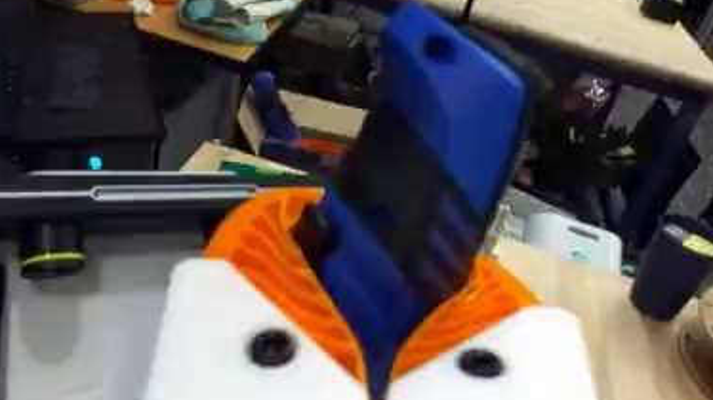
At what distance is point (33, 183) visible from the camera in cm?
22.4

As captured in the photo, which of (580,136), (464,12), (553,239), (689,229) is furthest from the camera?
(580,136)

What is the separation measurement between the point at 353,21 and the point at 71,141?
2162 millimetres

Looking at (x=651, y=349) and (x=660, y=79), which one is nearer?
(x=651, y=349)

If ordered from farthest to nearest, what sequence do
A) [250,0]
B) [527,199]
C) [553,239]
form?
[250,0] > [527,199] > [553,239]

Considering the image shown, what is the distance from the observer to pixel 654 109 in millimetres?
2570

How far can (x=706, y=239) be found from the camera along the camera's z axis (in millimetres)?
776

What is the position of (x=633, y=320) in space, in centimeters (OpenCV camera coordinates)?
(30.7, 13.4, 78.1)

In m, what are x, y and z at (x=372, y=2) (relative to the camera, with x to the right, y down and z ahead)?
(0.051, -0.628, 2.187)

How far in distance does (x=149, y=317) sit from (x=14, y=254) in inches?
2.01

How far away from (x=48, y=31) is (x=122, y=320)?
2.856 ft

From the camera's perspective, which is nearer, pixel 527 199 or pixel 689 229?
pixel 689 229

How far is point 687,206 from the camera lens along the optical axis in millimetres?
3048

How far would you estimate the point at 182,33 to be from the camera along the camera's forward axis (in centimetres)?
146.1

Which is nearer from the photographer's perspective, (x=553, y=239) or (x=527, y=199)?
(x=553, y=239)

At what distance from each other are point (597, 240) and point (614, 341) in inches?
9.29

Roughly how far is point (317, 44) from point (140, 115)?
180.5cm

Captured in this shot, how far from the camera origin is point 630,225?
7.949 ft

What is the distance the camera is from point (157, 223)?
0.803 feet

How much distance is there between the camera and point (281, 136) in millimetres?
1130

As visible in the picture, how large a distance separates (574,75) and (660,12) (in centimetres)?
40.6

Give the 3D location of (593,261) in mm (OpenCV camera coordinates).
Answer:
(307, 80, 910)

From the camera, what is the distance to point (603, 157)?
2603 millimetres
